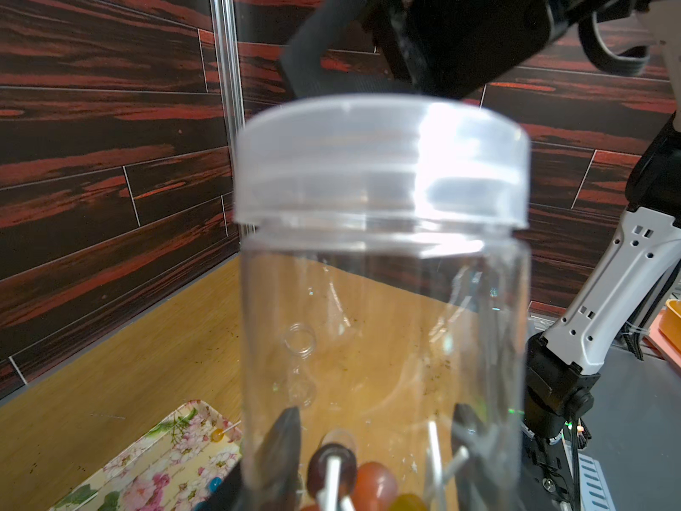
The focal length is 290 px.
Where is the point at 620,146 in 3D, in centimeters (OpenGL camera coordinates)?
(52.8, 19.3, -48.6)

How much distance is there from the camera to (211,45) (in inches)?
26.22

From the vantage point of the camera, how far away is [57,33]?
445mm

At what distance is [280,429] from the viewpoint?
67 millimetres

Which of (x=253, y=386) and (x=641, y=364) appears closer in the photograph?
(x=253, y=386)

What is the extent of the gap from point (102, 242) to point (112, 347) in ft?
0.57

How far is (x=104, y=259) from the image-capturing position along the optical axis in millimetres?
559

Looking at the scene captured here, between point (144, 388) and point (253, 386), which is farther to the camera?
point (144, 388)

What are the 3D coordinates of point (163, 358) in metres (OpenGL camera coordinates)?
(-0.301, -0.167, -0.527)

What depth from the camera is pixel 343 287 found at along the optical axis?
0.06 metres

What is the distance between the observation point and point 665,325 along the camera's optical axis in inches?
22.24

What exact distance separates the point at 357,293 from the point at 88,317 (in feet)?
2.20

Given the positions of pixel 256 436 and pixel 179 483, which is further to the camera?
pixel 179 483

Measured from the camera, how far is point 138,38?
0.54 meters

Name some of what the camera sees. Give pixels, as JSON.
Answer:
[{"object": "jar", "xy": [385, 331]}]

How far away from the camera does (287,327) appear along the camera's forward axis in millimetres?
70

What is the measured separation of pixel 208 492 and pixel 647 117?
2.847ft
